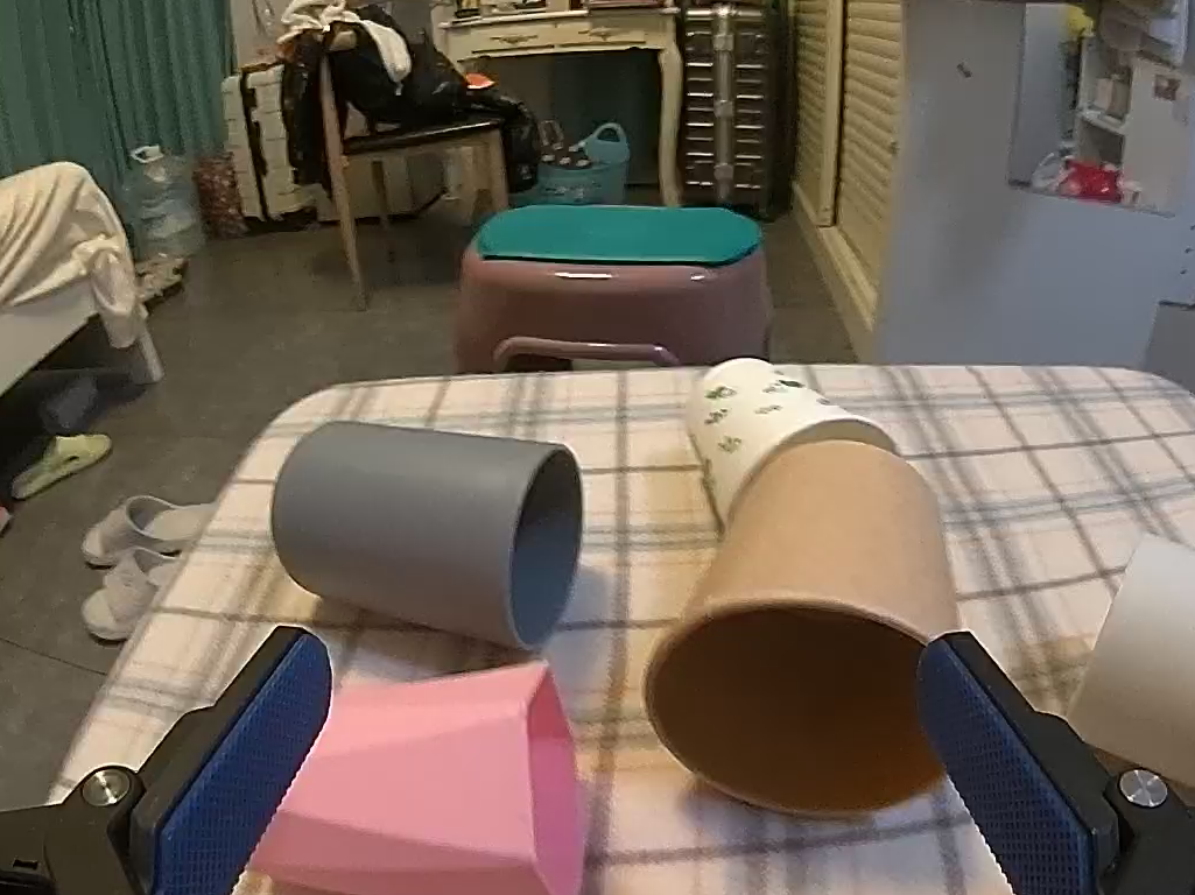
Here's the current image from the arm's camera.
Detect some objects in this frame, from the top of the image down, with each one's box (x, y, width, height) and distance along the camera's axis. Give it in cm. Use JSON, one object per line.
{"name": "wooden chair", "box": [317, 63, 192, 247], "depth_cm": 155.5}
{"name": "plastic stool", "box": [456, 204, 315, 169], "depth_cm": 68.5}
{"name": "white cup", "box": [687, 358, 211, 163], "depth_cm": 26.4}
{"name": "gray plastic cup", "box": [272, 421, 310, 229], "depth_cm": 21.1}
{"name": "green slipper", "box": [10, 435, 102, 65], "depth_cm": 116.8}
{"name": "brown paper cup", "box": [645, 441, 312, 376], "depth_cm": 21.6}

